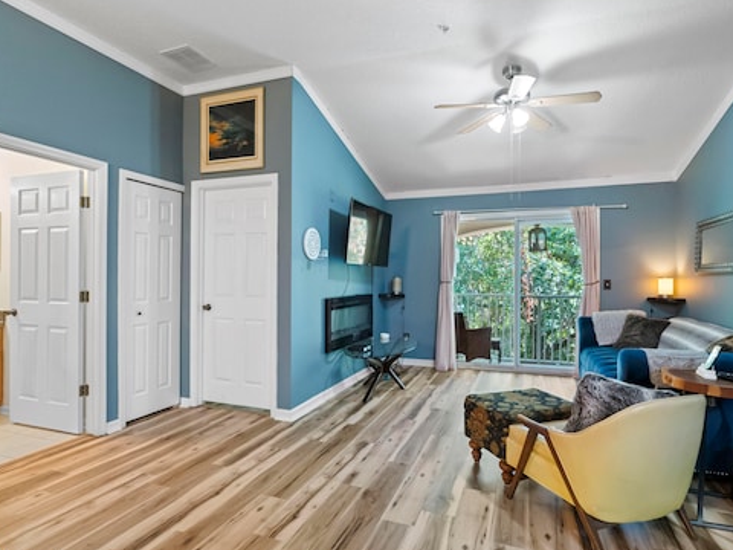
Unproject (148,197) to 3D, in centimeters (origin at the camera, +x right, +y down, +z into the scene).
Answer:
(-192, -69, 372)

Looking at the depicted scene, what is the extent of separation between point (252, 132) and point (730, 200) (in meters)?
4.39

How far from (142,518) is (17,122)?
8.57 feet

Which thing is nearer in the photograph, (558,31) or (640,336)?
(558,31)

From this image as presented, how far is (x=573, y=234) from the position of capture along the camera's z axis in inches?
215

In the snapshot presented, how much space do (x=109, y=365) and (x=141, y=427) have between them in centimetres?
58

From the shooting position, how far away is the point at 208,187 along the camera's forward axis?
396cm

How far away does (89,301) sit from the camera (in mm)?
3324

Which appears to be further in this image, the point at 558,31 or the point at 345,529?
the point at 558,31

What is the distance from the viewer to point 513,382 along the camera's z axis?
506 centimetres

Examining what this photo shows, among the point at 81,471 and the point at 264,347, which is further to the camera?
the point at 264,347

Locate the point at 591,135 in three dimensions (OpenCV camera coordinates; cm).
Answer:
(245, -152, 435)

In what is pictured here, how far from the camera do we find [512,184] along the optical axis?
5544 mm

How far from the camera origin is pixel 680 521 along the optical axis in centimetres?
217

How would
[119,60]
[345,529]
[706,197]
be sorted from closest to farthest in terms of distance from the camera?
[345,529]
[119,60]
[706,197]

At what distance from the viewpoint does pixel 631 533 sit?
207 centimetres

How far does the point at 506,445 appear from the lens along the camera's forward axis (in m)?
2.45

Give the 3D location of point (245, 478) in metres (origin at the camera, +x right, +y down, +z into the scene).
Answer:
(-0.76, 1.28, 2.67)

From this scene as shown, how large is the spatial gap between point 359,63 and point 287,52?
616 millimetres

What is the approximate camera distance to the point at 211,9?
2907 millimetres

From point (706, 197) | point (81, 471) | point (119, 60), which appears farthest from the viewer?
point (706, 197)

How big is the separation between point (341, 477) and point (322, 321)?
182 centimetres

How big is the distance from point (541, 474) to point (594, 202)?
4.26 m
